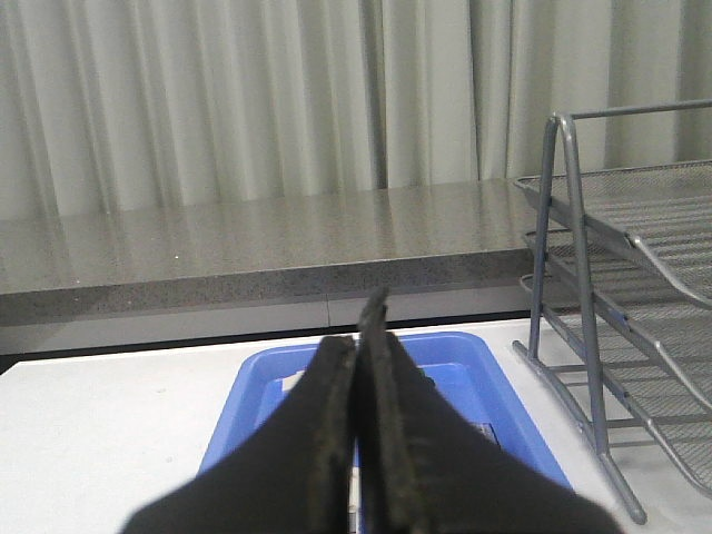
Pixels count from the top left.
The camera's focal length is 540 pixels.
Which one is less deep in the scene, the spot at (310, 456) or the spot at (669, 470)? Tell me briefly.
The spot at (310, 456).
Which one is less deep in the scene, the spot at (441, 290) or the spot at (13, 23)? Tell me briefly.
The spot at (441, 290).
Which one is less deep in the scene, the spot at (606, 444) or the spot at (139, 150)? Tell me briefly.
The spot at (606, 444).
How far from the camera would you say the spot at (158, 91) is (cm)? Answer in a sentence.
The camera is 117.1 cm from the spot at (158, 91).
